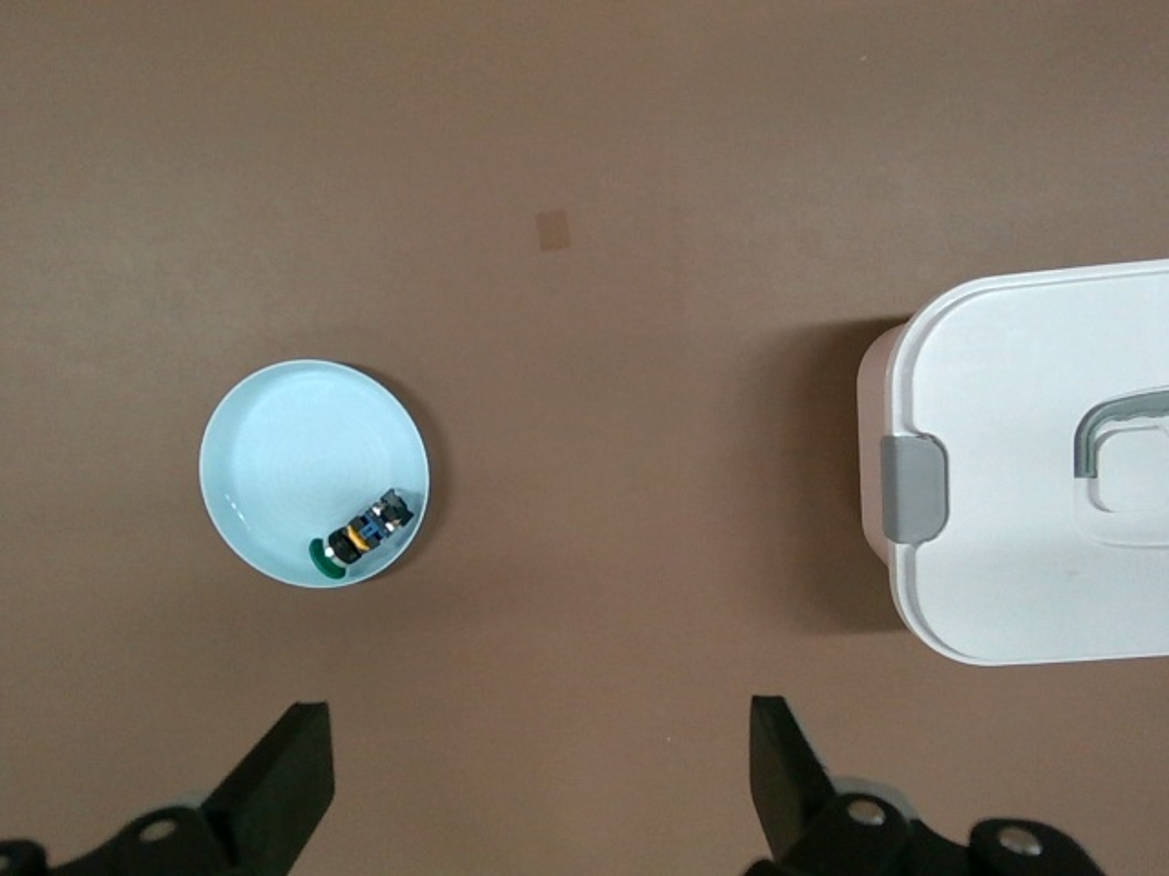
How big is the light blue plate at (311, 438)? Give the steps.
Real span ≈ 18.4 cm
Opposite edges: (200, 473), (428, 473)
Span in the image = 428 − 200 = 228 px
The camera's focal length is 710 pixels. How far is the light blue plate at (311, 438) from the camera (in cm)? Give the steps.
Depth = focal length × real span / span in the image = 710 × 18.4 / 228 = 57.3 cm
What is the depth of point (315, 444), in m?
0.575
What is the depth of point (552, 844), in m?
0.618
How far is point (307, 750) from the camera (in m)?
0.137
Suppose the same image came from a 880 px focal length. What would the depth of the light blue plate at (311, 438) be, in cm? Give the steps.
Depth = focal length × real span / span in the image = 880 × 18.4 / 228 = 71.0 cm
